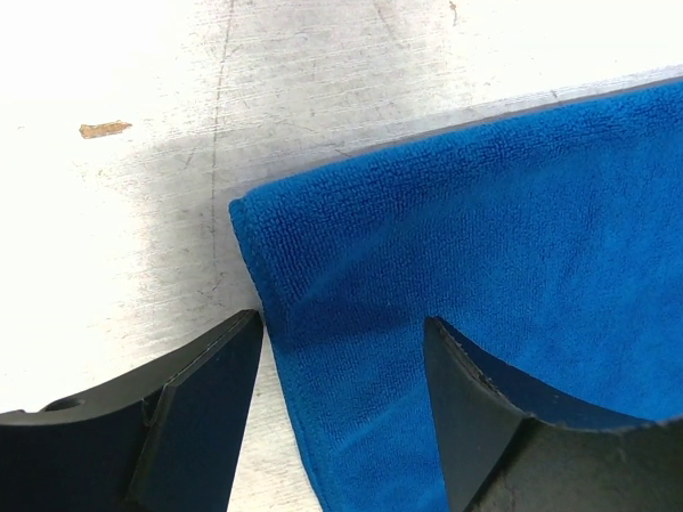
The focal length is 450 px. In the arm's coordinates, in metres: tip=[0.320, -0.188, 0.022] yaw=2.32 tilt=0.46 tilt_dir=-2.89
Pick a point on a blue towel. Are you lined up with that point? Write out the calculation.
Blue towel: at (559, 230)
Going straight down, the gripper lands at: (337, 314)
Error right in the picture: about 0.079 m
Error up in the picture: about 0.025 m
Picture right, in the arm's axes = (cos(yaw), sin(yaw)) = (cos(2.32), sin(2.32)) = (-0.681, 0.732)
Picture up, in the arm's axes = (-sin(yaw), cos(yaw)) = (-0.732, -0.681)
Move = error right * picture right + error up * picture up = 0.079 * (-0.681, 0.732) + 0.025 * (-0.732, -0.681) = (-0.072, 0.041) m
New position = tip + move = (0.320, -0.188) + (-0.072, 0.041) = (0.248, -0.147) m
Distance to move = sqrt((-0.072)^2 + 0.041^2) = 0.083 m
Lined up (within 0.02 m)? 0.083 >= 0.02, so no
